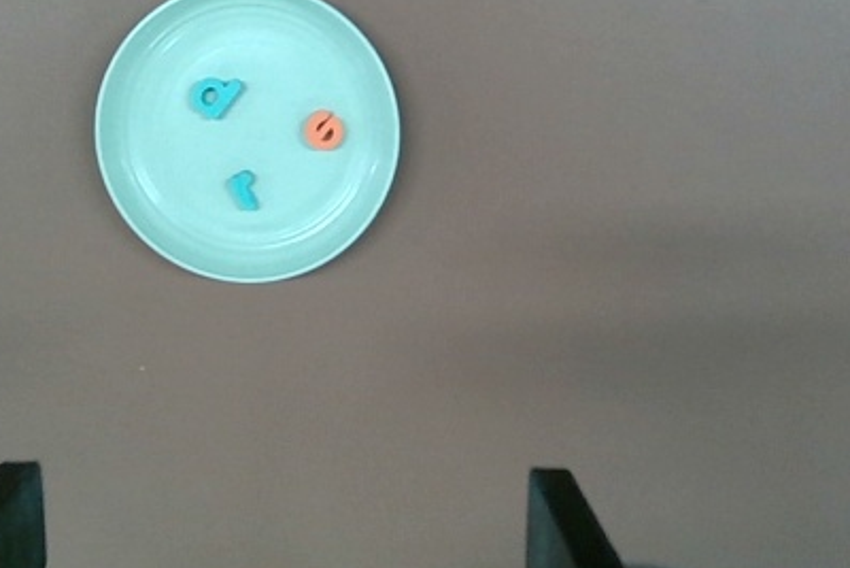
Query: What's the approach-axis offset to the green plate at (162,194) from the fingertips?
(1) 40.0 cm
(2) 62.3 cm
Result: 1
Query: Figure out whether the green plate lies left or right of the hand.
(1) left
(2) right
Result: 1
Query: What's the vertical misalignment between the gripper heading and the green plate, seen in the wrist cam?
Result: Up: 0.8 cm
